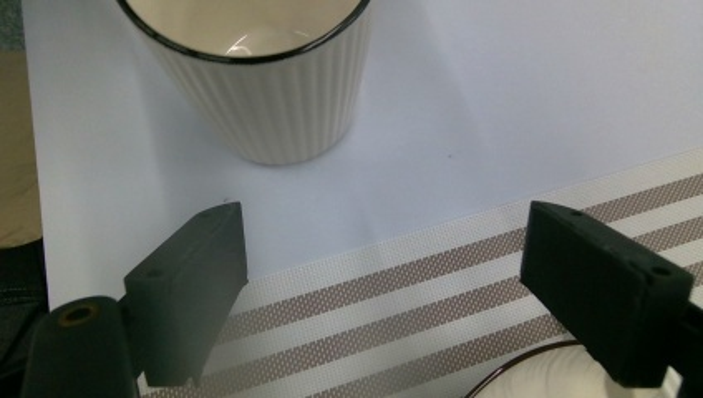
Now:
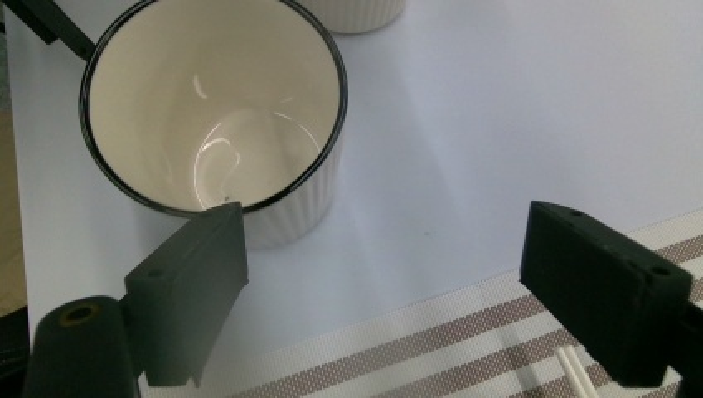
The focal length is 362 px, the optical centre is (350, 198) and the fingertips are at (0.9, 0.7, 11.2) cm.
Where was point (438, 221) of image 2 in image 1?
[456, 146]
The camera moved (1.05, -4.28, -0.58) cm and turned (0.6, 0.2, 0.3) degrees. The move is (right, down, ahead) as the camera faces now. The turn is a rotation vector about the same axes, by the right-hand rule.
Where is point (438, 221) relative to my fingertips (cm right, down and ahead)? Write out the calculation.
Same point in image 1: (456, 146)
Lens distortion: small
With the camera's turn undone = (456, 146) rotated by (-0.6, -0.2, -0.3) degrees = (454, 149)
Disparity in y = 149 - 221 = -72 px
Pixels from centre = 149 - 198 = -49 px
Depth = (focal length × move down - pixels from centre × move ahead) / disparity = (362 × (-4.28) - (-49) × (-0.58)) / (-72) = (-1549.36 - 28.42) / (-72) = -1577.78 / (-72) = 21.9 cm
Right of the camera = (x - centre x) × depth / focal length = (438 - 350) × 21.9 / 362 = 5.3 cm
Down from the camera = (y - centre y) × depth / focal length = (221 - 198) × 21.9 / 362 = 1.4 cm
Offset = (right, down, depth) - fingertips = (5.3, 1.4, 21.9) - (0.9, 0.7, 11.2) = (4.4, 0.7, 10.7) cm
Between the fingers? no
